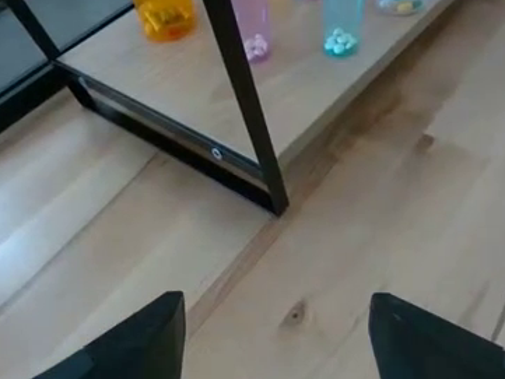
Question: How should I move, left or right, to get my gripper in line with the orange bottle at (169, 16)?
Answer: left

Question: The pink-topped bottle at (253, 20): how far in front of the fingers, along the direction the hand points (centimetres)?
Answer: 20.2

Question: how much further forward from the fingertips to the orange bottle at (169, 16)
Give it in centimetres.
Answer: 24.4

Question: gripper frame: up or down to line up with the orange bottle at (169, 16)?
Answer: up

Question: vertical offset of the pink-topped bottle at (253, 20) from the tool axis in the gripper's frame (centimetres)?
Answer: 8.3 up

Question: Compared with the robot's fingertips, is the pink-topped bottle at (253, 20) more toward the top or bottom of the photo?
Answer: top

